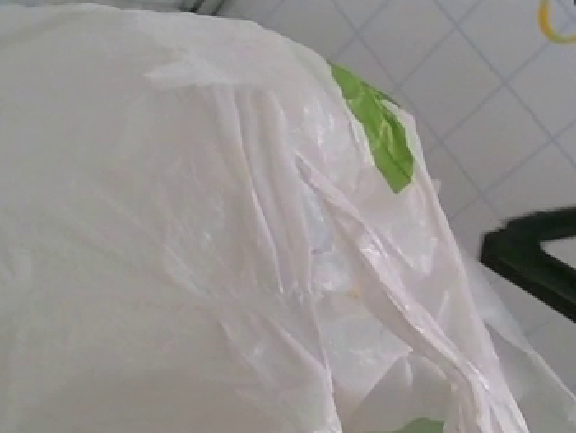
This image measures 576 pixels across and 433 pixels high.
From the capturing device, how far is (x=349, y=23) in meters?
0.694

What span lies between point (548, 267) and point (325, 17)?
1.779ft

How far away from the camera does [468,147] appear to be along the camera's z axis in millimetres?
645

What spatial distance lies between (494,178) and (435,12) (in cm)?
17.3

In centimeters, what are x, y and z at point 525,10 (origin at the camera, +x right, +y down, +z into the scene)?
(22.0, -18.9, 59.8)

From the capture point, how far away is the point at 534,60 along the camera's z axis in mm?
600

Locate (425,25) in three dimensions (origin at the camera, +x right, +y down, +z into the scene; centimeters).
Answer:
(13.7, -18.8, 65.1)

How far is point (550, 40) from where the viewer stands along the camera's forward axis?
1.934 ft

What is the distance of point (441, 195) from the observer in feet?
2.189

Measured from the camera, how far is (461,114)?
64.5 cm

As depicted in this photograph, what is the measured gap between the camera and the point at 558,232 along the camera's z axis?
222 millimetres

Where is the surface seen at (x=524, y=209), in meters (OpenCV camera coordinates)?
(0.233, -0.007, 0.626)

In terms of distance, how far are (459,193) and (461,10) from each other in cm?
17.6

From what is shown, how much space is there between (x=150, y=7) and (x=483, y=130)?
0.377 metres

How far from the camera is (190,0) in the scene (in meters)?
0.764

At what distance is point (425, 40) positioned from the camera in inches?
25.71
